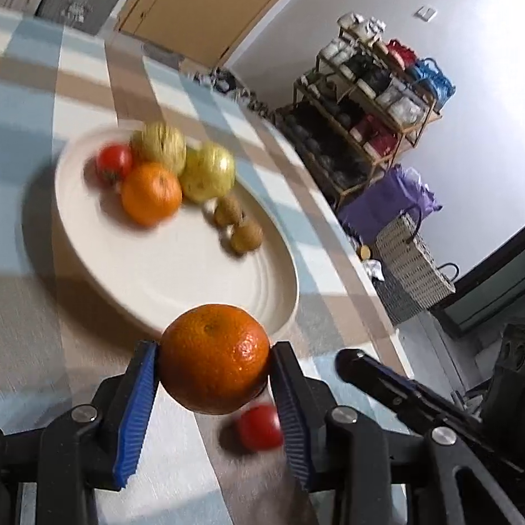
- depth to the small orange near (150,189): 0.210 m
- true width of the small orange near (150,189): 0.040 m
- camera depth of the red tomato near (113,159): 0.218 m
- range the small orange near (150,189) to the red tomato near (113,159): 0.038 m
